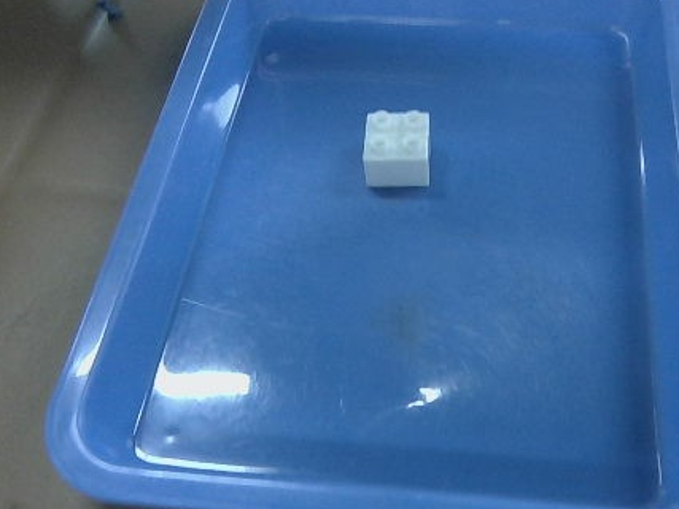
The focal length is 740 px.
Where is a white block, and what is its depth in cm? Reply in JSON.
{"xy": [396, 143], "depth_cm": 36.6}
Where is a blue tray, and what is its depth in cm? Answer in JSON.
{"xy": [498, 339], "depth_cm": 32.7}
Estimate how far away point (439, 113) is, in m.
0.403
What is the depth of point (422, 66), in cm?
42.3
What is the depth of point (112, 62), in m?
0.439
